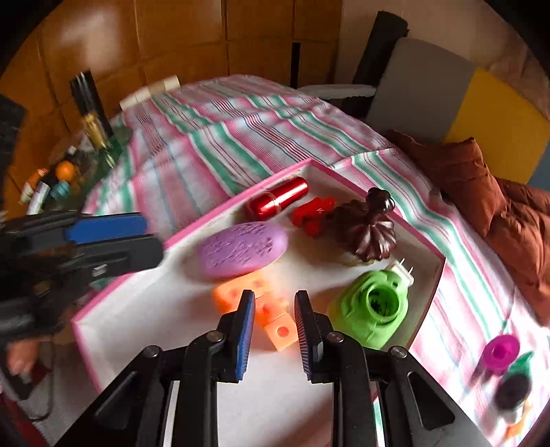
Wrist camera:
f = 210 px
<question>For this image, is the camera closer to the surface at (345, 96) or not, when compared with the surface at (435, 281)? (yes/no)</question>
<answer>No.</answer>
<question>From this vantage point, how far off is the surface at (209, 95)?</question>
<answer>47.3 cm.</answer>
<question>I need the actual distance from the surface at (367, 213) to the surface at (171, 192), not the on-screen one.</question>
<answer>22.4 cm.</answer>
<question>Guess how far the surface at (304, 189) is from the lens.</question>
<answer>21.1 cm.</answer>
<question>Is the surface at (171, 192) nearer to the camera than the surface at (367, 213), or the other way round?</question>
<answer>The surface at (367, 213).</answer>
